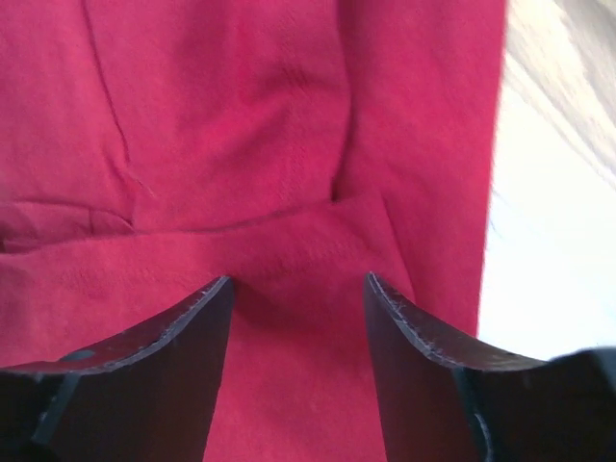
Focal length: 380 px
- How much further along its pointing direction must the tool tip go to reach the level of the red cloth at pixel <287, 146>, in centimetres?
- Around 4.7 centimetres to go.
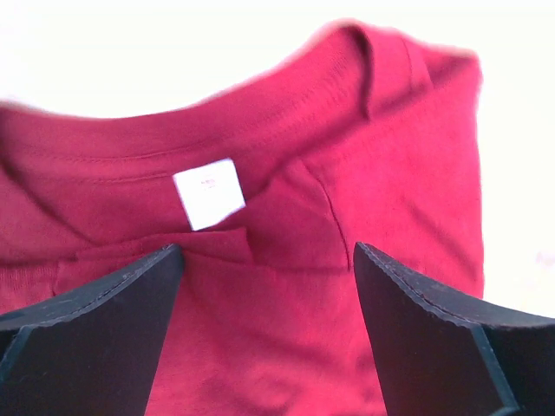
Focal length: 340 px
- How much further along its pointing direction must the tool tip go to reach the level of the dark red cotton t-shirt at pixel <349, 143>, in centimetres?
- Around 4.1 centimetres to go.
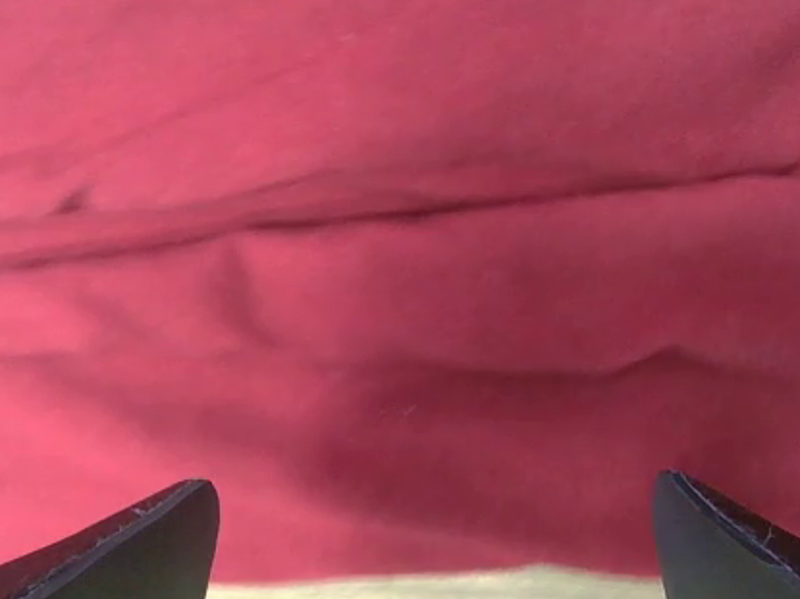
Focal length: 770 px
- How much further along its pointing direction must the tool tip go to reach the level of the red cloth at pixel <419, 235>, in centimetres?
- Around 4.7 centimetres to go.
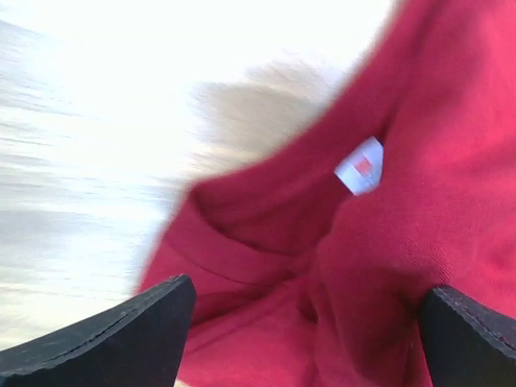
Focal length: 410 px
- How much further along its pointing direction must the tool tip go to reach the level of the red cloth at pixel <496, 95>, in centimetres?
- Around 7.6 centimetres to go.
